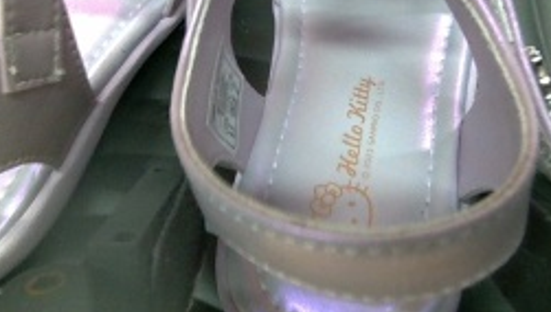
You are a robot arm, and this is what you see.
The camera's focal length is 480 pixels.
Prompt: Say which is more distant from the camera: point (411, 231) or the lilac sandal @ (350, 115).
Response: Farther: the lilac sandal @ (350, 115)

Prompt: What's the as-the-crow-flies distance from the lilac sandal @ (350, 115) to point (411, 231)? Answer in millimetres.
Response: It comes to 60 mm.

Prompt: does the camera sit more than 84 mm from point (543, 5)
Response: Yep.

Prompt: In three-dimensional space, how far apart are point (12, 240) and point (323, 25)? Answer in millimetres.
Response: Looks like 96 mm.

Prompt: Kindly provide the distance between point (350, 124) and point (543, 5). Answer in millimetres.
Response: About 76 mm.

Prompt: is the camera less than 68 mm away from point (350, 124)
Response: Nope.

